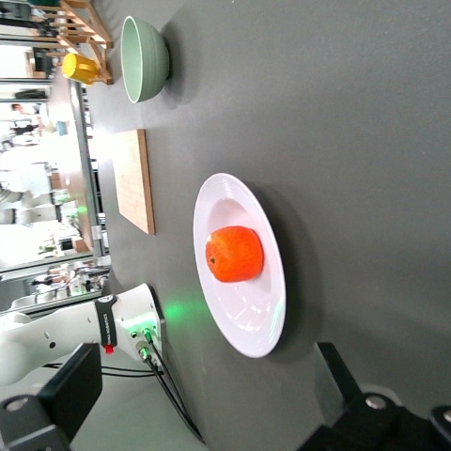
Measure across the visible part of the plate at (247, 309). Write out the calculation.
Actual span ≈ 20.8 cm
Edges: (221, 174), (257, 356)
Apparent span = √((257 − 221)² + (356 − 174)²) = 186 px
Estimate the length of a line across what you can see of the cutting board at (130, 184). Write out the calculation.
Actual span ≈ 22.4 cm
Edges: (125, 132), (134, 222)
Apparent span = √((134 − 125)² + (222 − 132)²) = 90 px
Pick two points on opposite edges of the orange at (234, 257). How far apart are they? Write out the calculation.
Actual span ≈ 6.2 cm
Edges: (234, 225), (234, 281)
Apparent span = 281 − 225 = 56 px
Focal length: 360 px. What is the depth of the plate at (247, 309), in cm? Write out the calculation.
Depth = focal length × actual span ÷ apparent span = 360 × 20.8 ÷ 186 = 40.3 cm
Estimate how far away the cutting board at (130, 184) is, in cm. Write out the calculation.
Depth = focal length × actual span ÷ apparent span = 360 × 22.4 ÷ 90 = 89.6 cm
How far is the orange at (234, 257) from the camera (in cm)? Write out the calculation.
Depth = focal length × actual span ÷ apparent span = 360 × 6.2 ÷ 56 = 39.9 cm
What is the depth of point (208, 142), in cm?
50.9
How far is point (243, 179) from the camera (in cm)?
43.6
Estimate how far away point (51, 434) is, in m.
0.087
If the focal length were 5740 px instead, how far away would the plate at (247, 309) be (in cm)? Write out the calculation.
Depth = focal length × actual span ÷ apparent span = 5740 × 20.8 ÷ 186 = 641.9 cm
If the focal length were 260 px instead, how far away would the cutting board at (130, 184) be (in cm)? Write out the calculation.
Depth = focal length × actual span ÷ apparent span = 260 × 22.4 ÷ 90 = 64.7 cm
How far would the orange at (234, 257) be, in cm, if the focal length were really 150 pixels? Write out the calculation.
Depth = focal length × actual span ÷ apparent span = 150 × 6.2 ÷ 56 = 16.6 cm
